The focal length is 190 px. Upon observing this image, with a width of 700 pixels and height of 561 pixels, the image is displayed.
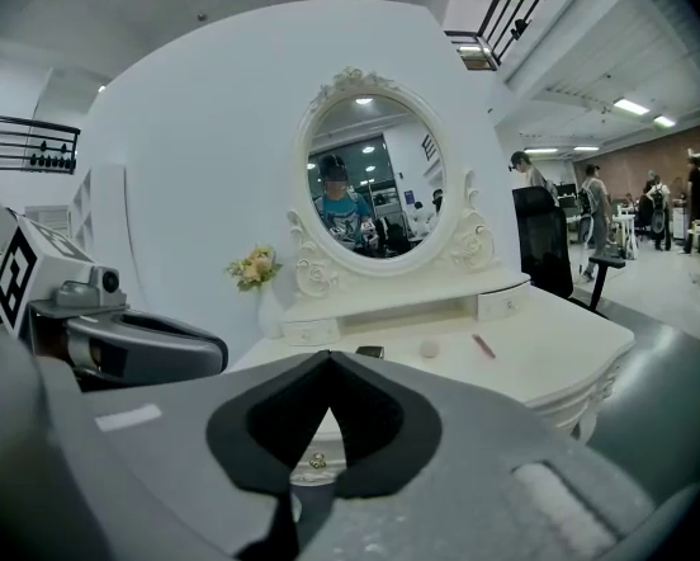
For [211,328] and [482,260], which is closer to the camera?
[482,260]

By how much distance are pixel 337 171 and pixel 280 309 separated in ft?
1.67

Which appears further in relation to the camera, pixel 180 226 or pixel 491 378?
pixel 180 226

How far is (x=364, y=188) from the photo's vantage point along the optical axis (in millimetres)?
589

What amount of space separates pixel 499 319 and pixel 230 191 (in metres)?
0.99

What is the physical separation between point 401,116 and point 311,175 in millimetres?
371

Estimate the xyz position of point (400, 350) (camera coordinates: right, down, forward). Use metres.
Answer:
(0.122, 0.170, 0.453)

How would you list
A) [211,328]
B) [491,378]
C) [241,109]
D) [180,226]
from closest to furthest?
[491,378] → [241,109] → [180,226] → [211,328]

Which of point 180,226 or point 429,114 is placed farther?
point 180,226

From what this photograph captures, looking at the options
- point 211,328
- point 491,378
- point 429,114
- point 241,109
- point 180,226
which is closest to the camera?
point 491,378

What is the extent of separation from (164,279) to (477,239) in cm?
146.4

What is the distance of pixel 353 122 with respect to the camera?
20.55 inches

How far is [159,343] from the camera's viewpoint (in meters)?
0.08

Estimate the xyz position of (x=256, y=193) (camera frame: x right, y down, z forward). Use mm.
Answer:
(-340, -317, 609)

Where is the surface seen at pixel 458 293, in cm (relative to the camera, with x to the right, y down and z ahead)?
(28.5, 3.9, 47.9)

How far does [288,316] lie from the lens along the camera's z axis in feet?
1.87

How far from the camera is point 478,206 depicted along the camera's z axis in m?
0.52

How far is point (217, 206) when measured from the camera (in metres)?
0.64

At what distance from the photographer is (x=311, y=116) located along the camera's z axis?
0.49m

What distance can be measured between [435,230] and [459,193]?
0.14 metres

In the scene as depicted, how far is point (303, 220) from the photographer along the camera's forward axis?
0.58 m

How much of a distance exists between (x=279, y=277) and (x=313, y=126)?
551 mm

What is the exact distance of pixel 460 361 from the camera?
363mm
